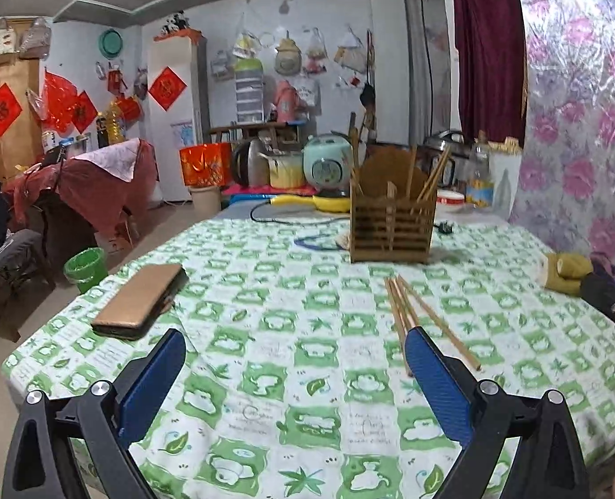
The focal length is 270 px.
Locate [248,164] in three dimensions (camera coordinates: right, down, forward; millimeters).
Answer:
(-259, -376, 1150)

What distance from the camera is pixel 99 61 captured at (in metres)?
1.65

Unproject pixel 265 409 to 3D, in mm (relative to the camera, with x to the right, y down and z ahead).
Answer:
(-32, 127, 189)

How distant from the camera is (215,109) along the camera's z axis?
7.807 feet

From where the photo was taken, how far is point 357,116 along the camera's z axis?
91.59 inches

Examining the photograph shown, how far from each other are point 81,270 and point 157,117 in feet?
5.99

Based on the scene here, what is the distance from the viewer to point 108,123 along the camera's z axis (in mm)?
1321

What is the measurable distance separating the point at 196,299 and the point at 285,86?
2134mm

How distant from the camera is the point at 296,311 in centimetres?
33.3

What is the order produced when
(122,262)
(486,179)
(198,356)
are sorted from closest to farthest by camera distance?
(198,356)
(486,179)
(122,262)

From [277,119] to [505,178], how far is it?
1808mm

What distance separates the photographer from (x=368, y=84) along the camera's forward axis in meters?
2.12

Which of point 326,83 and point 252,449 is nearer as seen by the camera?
point 252,449

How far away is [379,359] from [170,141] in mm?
2707

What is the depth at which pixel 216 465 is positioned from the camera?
5.45 inches

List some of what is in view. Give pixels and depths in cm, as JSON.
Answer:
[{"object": "table", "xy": [251, 431], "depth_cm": 17.0}, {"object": "brown wallet", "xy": [140, 303], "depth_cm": 30.0}]

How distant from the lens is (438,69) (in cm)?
188.6

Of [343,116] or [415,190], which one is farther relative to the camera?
[343,116]
